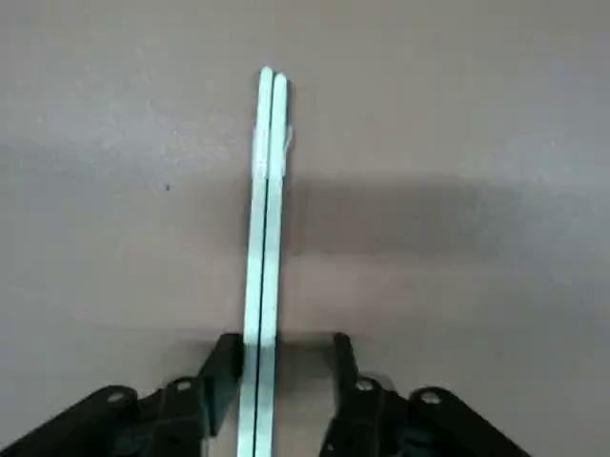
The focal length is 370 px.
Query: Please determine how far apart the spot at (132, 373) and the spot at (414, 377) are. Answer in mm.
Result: 120 millimetres
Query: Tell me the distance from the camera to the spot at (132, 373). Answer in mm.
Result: 155 millimetres
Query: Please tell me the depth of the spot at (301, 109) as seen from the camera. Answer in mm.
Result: 143 millimetres
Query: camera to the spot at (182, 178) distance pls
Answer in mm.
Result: 145 millimetres
